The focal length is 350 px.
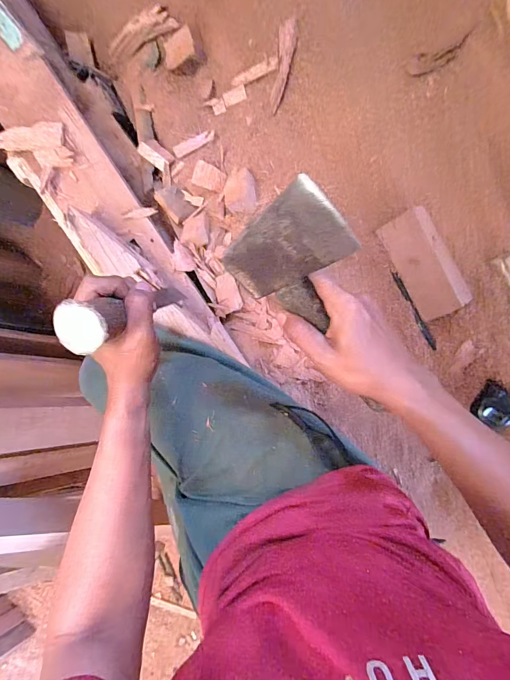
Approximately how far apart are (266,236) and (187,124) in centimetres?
55.6

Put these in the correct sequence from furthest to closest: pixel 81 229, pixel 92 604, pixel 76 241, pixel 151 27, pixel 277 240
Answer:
pixel 151 27 → pixel 76 241 → pixel 81 229 → pixel 92 604 → pixel 277 240

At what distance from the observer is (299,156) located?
0.618m

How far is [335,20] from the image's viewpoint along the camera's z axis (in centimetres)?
56.9

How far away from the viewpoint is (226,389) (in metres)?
0.462

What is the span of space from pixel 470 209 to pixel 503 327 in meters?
0.193

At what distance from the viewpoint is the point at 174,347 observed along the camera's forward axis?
21.47 inches

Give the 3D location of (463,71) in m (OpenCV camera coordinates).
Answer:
(0.347, -0.446, 0.575)

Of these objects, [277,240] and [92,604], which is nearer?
[277,240]

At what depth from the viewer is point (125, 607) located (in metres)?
0.309

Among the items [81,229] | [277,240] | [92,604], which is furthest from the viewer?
[81,229]

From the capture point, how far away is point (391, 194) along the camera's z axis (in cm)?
56.3

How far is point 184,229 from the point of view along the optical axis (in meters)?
0.631

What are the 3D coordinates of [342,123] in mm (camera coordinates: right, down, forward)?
(150, -372, 595)

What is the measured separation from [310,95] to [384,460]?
0.653 meters

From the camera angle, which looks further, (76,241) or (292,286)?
(76,241)

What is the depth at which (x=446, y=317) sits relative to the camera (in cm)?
55.8

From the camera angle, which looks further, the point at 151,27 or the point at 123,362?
the point at 151,27

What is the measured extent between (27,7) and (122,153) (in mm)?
385

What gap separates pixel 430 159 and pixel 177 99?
0.499 meters

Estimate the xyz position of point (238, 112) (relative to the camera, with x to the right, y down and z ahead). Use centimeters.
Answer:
(-3.0, -43.2, 65.7)

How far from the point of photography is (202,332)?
55.6 cm

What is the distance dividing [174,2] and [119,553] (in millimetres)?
998
